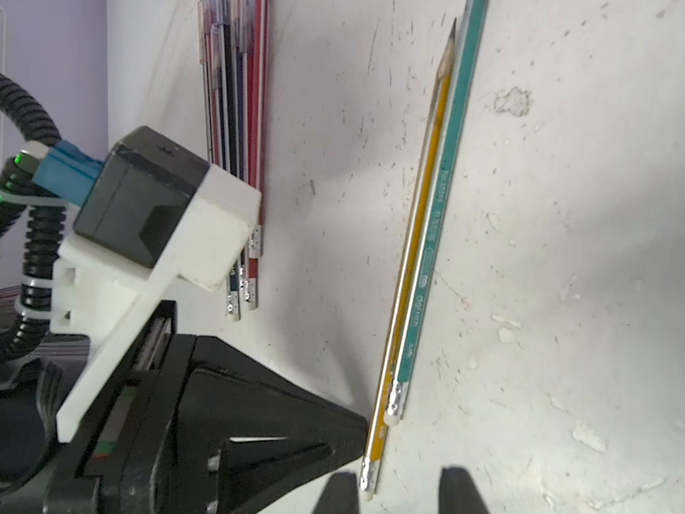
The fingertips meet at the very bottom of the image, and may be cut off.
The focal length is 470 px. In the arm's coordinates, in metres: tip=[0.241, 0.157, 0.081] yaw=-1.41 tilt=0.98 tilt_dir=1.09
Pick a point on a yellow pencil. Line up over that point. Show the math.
Yellow pencil: at (415, 224)
Where the gripper would land: (574, 421)
Offset right in the image ≈ -0.064 m
Offset up in the image ≈ 0.057 m
Image right, in the arm's axes = (cos(yaw), sin(yaw)) = (cos(-1.41), sin(-1.41)) = (0.160, -0.987)
Image up, in the arm's axes = (-sin(yaw), cos(yaw)) = (0.987, 0.160)
Move = offset right * image right + offset up * image up = -0.064 * (0.160, -0.987) + 0.057 * (0.987, 0.160) = (0.046, 0.072) m
New position = tip + move = (0.241, 0.157) + (0.046, 0.072) = (0.287, 0.229) m
Length of the move = sqrt(0.046^2 + 0.072^2) = 0.085 m
Already lined up (within 0.02 m)? 0.085 >= 0.02, so no
